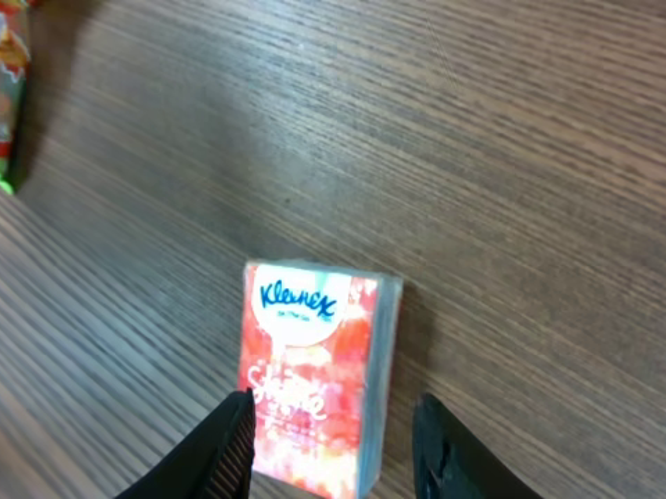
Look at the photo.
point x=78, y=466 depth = 225 millimetres
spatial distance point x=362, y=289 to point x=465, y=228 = 45 millimetres
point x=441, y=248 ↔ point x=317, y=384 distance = 64 millimetres
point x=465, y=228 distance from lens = 157 millimetres
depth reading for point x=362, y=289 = 141 millimetres
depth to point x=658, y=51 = 137 millimetres
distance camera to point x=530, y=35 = 151 millimetres
